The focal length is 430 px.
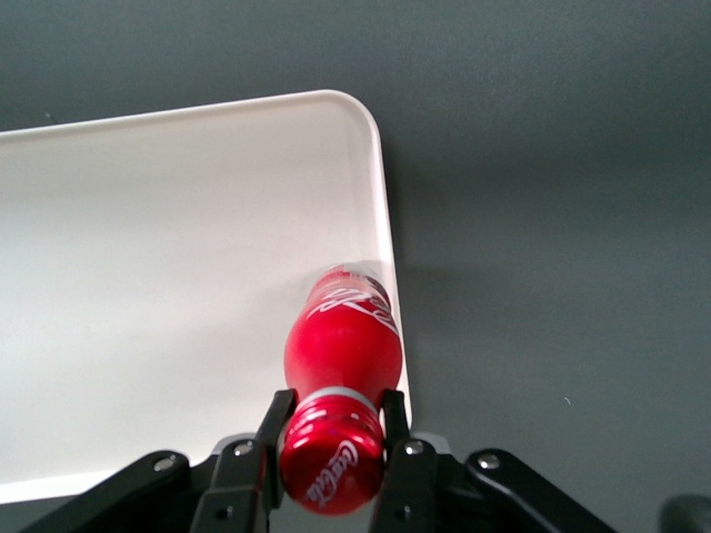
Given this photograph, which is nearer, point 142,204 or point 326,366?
point 326,366

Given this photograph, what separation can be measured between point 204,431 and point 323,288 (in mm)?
188

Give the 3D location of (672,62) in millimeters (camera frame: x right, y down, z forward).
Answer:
(209, -137, 285)

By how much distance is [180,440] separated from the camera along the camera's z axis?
0.326 metres

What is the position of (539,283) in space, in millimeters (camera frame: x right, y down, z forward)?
(130, 12, 310)

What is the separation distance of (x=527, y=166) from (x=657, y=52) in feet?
0.365

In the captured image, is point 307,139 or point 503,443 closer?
point 307,139

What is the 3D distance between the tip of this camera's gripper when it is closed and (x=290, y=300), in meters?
0.161

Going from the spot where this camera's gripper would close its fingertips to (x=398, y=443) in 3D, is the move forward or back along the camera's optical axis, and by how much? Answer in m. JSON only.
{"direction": "back", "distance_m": 0.045}

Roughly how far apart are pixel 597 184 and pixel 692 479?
0.827 feet

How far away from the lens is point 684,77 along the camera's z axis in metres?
0.286

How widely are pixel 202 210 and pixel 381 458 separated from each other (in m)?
0.233

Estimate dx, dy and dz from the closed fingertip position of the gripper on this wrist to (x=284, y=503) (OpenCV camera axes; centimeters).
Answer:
(-5.0, 13.5, 18.4)

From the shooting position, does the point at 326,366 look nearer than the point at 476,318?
Yes

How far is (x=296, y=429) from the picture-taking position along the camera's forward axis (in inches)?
4.53

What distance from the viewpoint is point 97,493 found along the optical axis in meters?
0.094

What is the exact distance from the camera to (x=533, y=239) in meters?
0.304

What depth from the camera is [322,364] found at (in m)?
0.148

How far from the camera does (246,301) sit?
1.008 feet

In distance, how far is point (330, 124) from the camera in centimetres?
28.7

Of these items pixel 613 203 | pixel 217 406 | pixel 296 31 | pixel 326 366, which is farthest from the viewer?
pixel 217 406

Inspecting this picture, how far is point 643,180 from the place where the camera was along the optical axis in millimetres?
298

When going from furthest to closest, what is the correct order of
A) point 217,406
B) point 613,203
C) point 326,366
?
1. point 217,406
2. point 613,203
3. point 326,366

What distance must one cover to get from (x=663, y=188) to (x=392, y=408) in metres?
0.281

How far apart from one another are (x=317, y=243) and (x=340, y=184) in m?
0.044

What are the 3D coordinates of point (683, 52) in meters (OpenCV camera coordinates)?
(0.216, -0.143, 0.284)

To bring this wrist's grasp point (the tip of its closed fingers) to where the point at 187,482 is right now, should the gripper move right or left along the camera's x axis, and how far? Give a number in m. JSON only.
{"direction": "left", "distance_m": 0.033}
